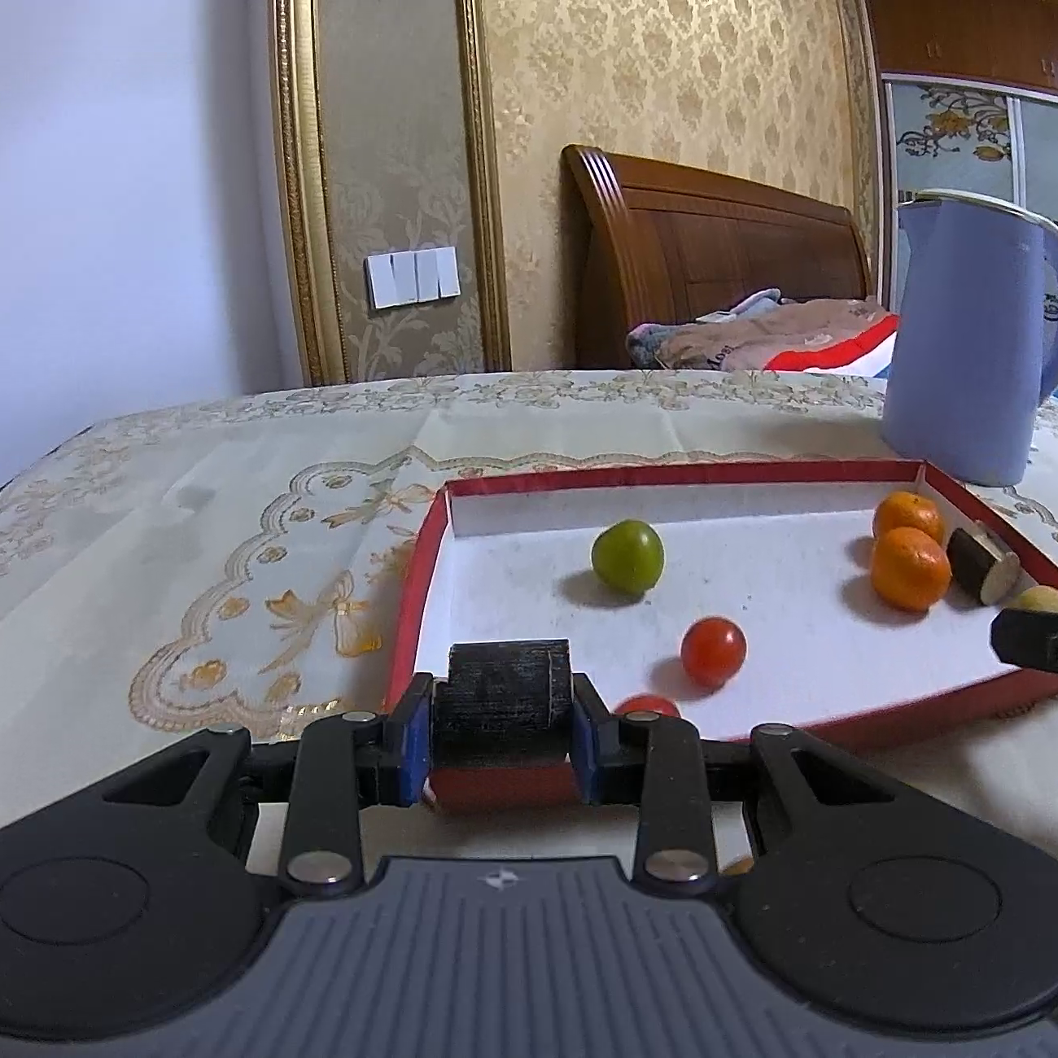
If the green fruit at (629, 548) had been mistakenly moved to exactly where the blue jug is, which way would it need to go back in the image, right or left?
Answer:
left
Looking from the camera, should the label 'the blue jug is on the left of the green fruit at (629, 548)' be rejected?
Answer:
yes
Scrolling through this picture from its upper end, which of the blue jug or the green fruit at (629, 548) do you come across first?
Answer:
the blue jug
